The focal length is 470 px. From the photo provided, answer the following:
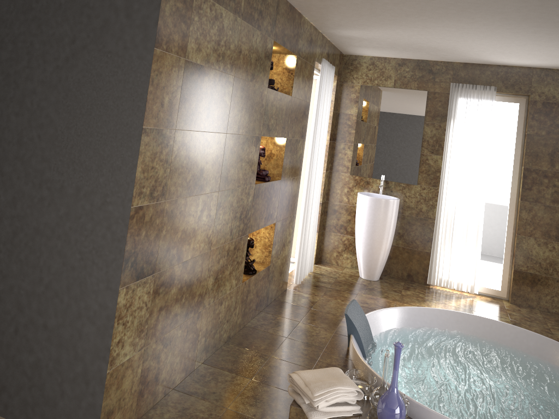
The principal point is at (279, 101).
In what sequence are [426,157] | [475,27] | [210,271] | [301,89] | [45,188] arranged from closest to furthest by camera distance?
[45,188] → [210,271] → [475,27] → [301,89] → [426,157]

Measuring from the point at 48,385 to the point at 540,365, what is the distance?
3.19 meters

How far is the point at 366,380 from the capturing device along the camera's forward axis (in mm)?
2665

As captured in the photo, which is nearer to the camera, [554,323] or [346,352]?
[346,352]

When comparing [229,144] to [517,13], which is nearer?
[229,144]

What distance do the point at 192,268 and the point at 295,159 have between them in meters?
1.82

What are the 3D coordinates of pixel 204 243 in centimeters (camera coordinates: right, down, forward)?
(-44, 84, 278)

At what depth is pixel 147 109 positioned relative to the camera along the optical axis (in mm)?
2119

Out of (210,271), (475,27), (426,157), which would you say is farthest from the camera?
(426,157)

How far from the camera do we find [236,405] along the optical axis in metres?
2.53

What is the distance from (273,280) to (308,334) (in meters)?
0.63

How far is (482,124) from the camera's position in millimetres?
5160

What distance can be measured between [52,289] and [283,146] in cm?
218

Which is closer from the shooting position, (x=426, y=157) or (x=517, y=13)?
(x=517, y=13)

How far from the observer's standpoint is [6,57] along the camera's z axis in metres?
2.41

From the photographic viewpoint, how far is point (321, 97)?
4.81 m

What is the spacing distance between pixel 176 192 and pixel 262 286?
1.78 meters

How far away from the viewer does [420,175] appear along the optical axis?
17.5 ft

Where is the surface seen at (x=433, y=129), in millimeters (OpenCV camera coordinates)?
(1742, 316, 5331)

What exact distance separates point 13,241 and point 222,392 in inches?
55.0

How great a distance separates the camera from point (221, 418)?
94.3 inches

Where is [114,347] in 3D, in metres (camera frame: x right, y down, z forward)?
(-0.72, 1.08, 2.07)

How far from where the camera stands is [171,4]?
2.21 metres
